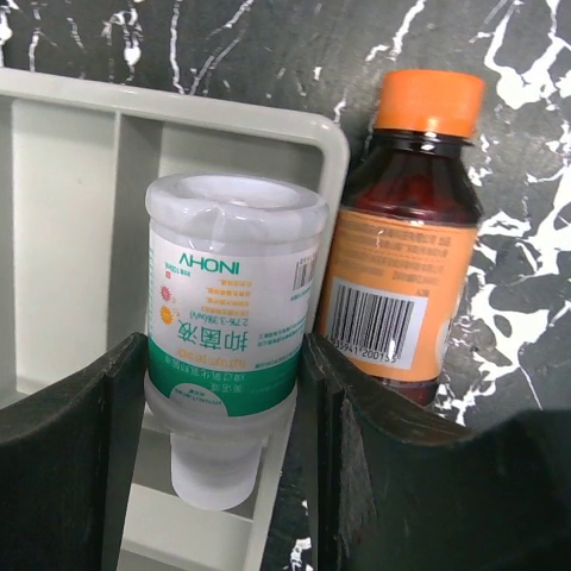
- Would you say the white bottle at 233,237 or the orange cap at 421,100 is farther from the camera? Format: JSON
- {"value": "orange cap"}
- What's the minimum gripper opening that fits around the white bottle at 233,237, in cm? Format: JSON
- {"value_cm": 4.0}
- what depth is the green label at 255,391 at
Report lengths in cm. Format: JSON
- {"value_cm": 12.2}
- What gripper opening do I need for the orange cap at 421,100, in cm? Format: JSON
- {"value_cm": 1.6}
